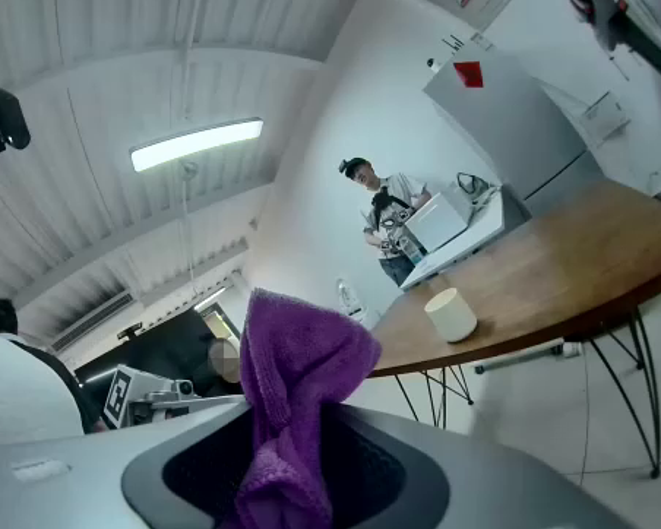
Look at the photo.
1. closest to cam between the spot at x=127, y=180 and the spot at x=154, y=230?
The spot at x=127, y=180
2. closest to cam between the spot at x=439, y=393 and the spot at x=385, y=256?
The spot at x=439, y=393
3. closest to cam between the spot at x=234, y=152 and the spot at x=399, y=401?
The spot at x=399, y=401
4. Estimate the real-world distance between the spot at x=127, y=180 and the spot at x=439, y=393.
3.3 m
